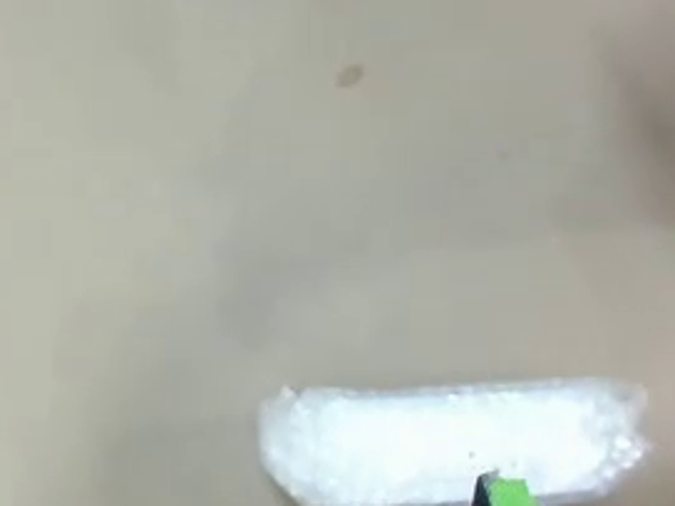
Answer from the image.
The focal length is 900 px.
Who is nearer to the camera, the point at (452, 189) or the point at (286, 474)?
The point at (286, 474)
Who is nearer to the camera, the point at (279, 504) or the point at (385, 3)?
The point at (279, 504)
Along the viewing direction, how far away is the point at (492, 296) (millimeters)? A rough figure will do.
~487 mm
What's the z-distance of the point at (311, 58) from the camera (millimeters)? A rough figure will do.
~513 mm
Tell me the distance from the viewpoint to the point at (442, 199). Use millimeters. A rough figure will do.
~499 mm
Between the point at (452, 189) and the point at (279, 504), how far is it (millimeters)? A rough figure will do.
~195 mm
